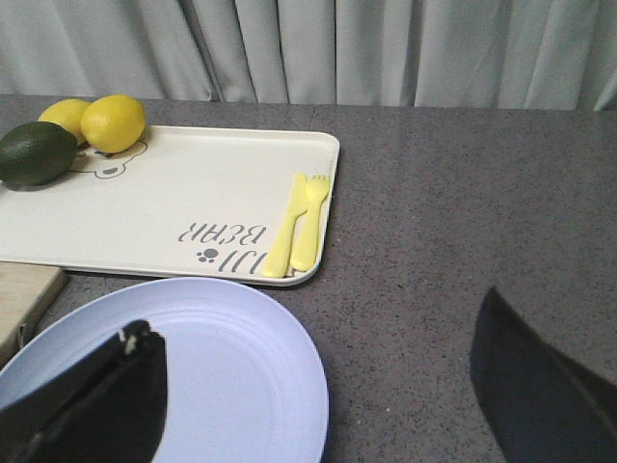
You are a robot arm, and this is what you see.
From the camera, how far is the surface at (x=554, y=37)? roughly 59.5 cm
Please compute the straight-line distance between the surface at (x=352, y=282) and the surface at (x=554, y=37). roughly 42.8 cm
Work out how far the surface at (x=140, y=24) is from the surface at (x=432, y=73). roughly 41.4 cm
